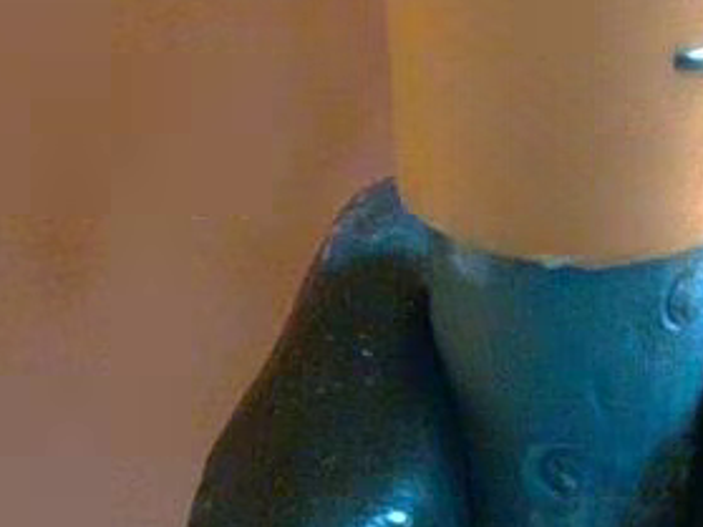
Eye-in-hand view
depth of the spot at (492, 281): 6.1 cm
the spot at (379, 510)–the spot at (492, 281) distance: 1.5 cm
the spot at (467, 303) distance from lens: 6.3 cm
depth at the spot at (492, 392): 6.6 cm
